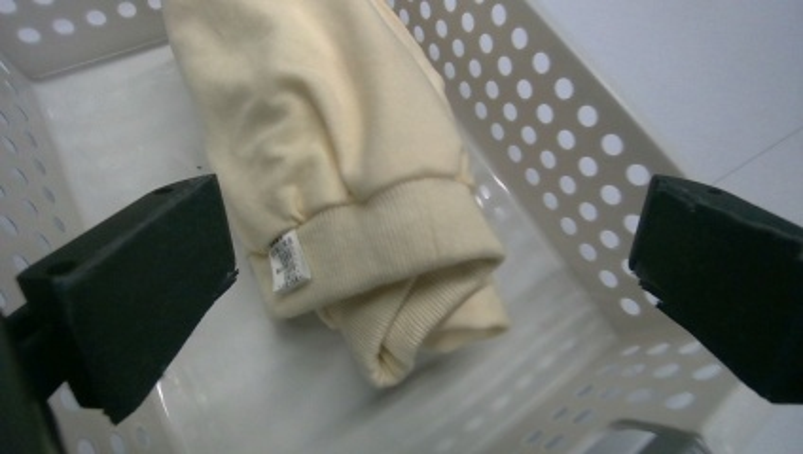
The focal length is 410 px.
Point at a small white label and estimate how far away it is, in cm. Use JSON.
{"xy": [286, 261], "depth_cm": 14.3}
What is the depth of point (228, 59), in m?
0.159
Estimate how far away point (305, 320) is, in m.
0.183
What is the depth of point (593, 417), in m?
0.145
